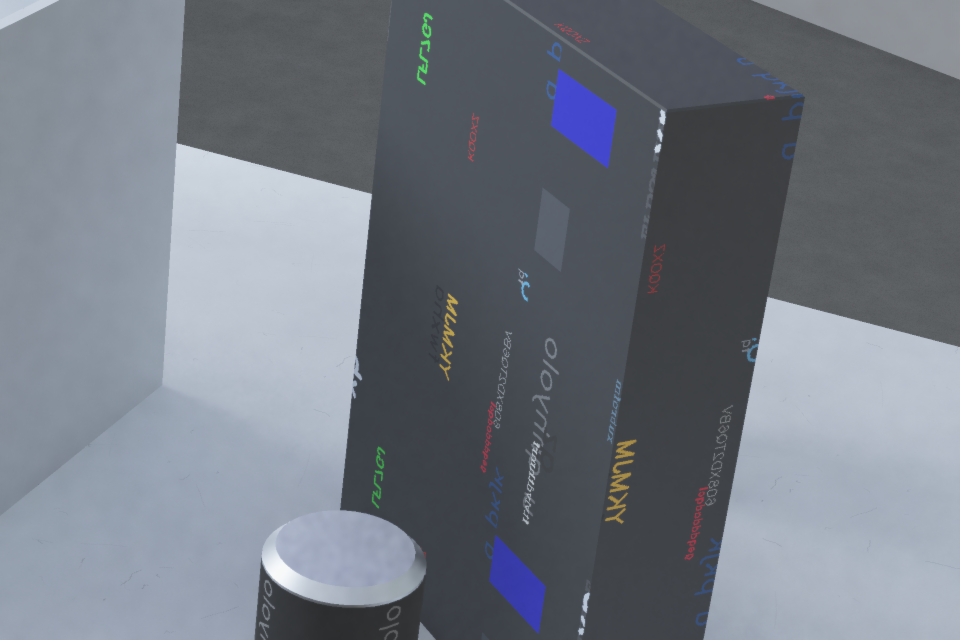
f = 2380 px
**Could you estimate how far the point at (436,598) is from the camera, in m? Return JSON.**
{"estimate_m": 0.948}

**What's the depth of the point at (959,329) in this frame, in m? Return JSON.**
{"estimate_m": 2.969}

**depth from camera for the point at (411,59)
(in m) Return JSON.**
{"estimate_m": 0.905}

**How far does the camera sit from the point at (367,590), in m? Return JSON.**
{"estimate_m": 0.742}

